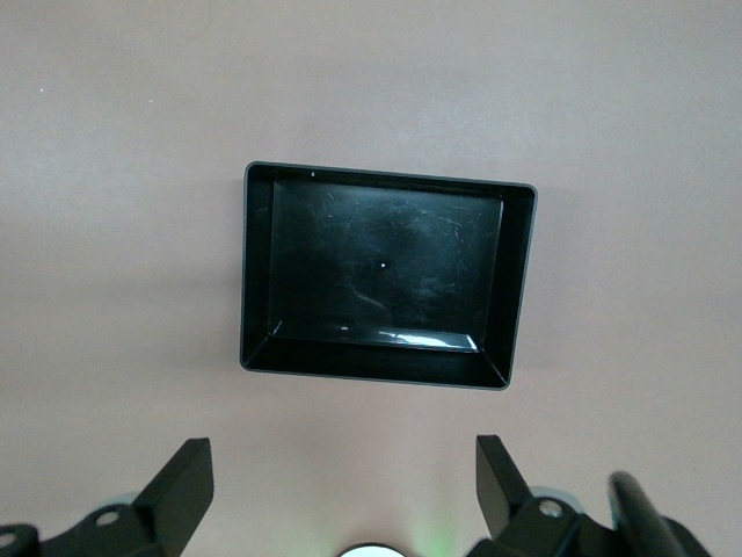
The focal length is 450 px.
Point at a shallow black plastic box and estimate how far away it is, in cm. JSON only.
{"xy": [385, 277], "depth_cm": 60.7}
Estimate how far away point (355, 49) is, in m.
0.552
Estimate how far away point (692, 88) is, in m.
0.554
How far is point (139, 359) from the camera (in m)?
0.631
